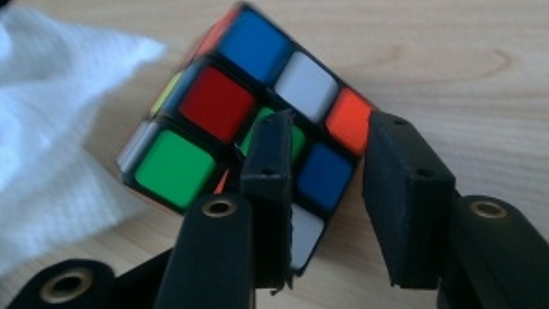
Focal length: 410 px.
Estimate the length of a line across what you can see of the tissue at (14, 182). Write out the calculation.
True size ≈ 9.6 cm
Edge pixels: (3, 274), (37, 12)
Apparent size = √((37 - 3)² + (274 - 12)²) = 264 px
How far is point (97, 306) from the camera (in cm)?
5.3
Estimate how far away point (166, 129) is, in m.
0.097
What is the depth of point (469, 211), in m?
0.070
